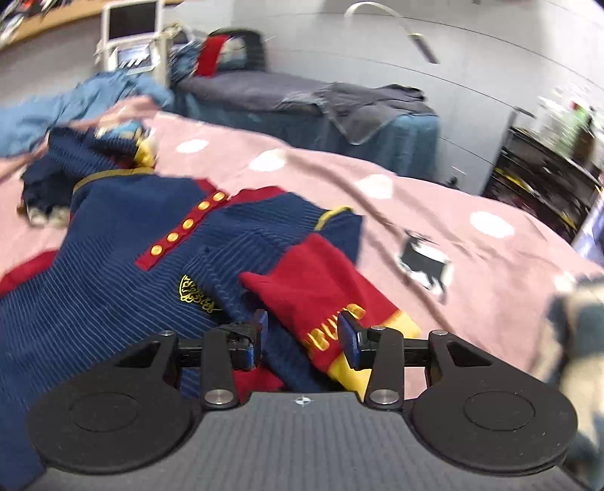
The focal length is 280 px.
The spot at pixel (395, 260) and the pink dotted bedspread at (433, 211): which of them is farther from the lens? The pink dotted bedspread at (433, 211) is the farther one.
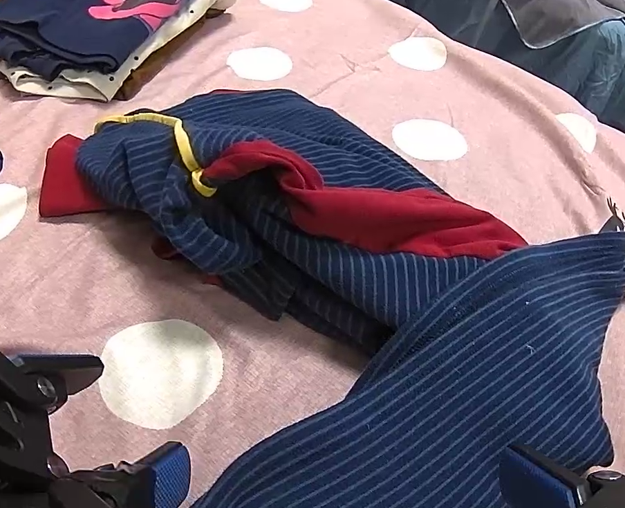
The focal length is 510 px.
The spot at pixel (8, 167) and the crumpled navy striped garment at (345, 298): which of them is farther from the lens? The spot at pixel (8, 167) is the farther one.
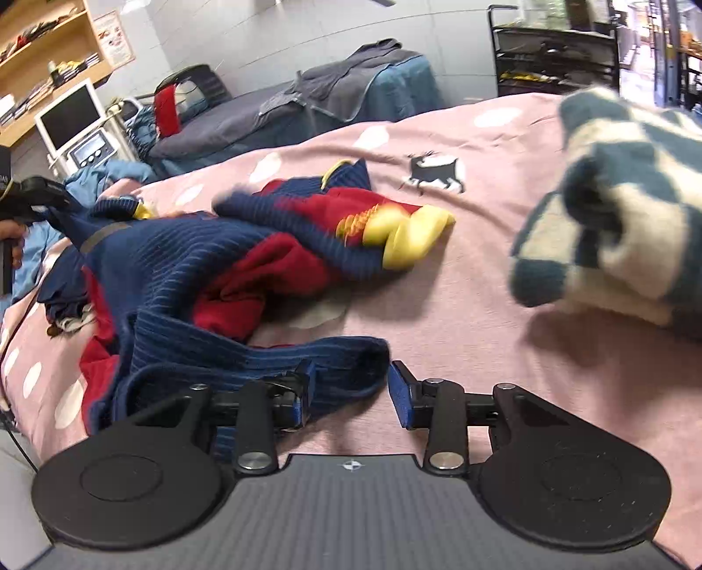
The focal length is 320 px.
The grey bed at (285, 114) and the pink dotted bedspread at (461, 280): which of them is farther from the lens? The grey bed is the farther one.
